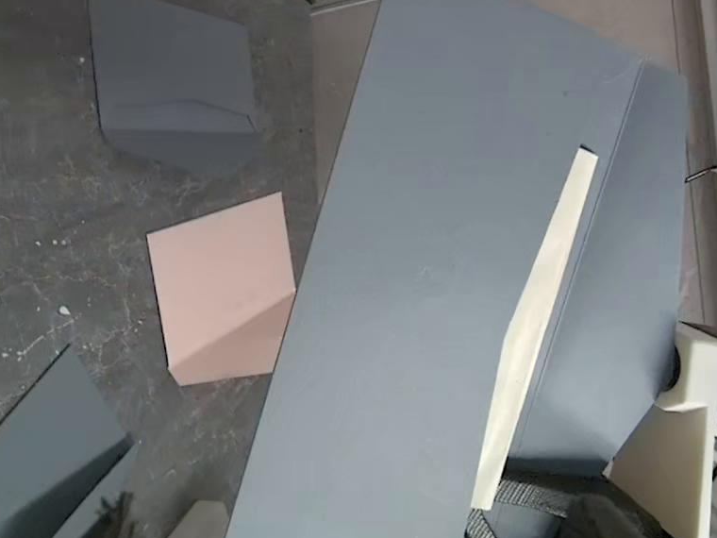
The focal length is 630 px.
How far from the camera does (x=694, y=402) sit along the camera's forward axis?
0.862 feet

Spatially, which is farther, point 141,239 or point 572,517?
point 141,239

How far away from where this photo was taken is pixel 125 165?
0.51 metres

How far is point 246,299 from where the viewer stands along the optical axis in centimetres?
66.0

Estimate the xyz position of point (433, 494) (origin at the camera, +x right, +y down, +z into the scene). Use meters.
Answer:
(0.027, 0.074, 0.240)

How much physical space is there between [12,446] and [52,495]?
49mm

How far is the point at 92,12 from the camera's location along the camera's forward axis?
480 millimetres

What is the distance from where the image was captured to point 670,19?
27.43 inches

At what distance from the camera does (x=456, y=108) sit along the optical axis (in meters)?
0.21

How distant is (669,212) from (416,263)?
11.2 cm

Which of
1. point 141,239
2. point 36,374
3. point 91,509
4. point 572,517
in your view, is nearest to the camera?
point 572,517

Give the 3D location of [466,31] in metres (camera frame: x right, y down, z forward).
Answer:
(0.036, -0.075, 0.205)

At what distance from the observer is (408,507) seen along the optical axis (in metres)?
0.24

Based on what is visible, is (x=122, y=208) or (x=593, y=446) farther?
(x=122, y=208)

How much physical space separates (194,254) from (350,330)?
40.4 centimetres

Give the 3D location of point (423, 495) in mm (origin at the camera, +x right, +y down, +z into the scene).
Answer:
(23, 74, 238)

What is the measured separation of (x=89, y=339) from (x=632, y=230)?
15.38 inches

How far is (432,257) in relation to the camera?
0.714ft

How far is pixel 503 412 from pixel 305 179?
573mm

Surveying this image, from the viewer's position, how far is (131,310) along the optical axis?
1.703 feet

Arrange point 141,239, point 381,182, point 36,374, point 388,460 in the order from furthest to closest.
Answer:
point 141,239 > point 36,374 > point 388,460 > point 381,182

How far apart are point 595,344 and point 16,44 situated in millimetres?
408

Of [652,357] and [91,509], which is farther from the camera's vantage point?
[91,509]
